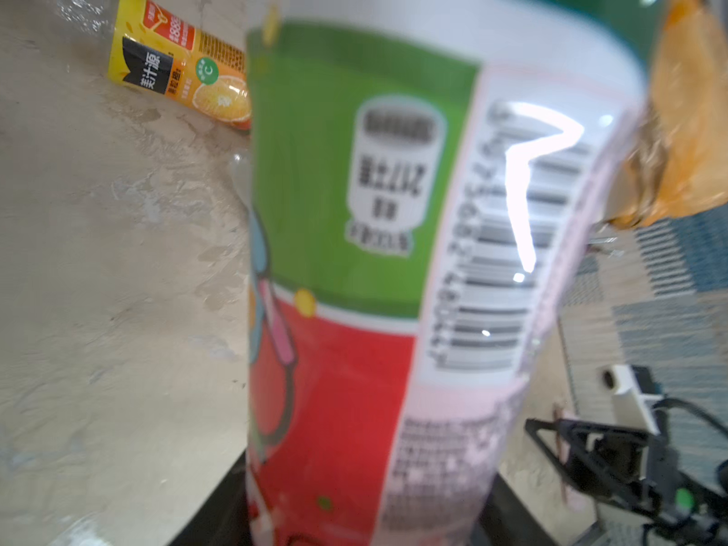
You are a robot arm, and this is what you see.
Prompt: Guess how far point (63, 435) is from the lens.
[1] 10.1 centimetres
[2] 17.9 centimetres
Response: 2

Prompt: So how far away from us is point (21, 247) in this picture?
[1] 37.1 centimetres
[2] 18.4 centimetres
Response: 2

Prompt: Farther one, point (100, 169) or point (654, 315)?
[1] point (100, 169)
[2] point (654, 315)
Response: 2

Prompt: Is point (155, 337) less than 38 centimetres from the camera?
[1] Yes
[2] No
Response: 1

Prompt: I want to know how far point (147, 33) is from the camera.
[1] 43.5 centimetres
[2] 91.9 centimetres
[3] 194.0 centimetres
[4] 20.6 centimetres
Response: 4

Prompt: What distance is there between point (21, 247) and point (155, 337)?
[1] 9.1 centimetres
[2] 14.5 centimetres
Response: 1

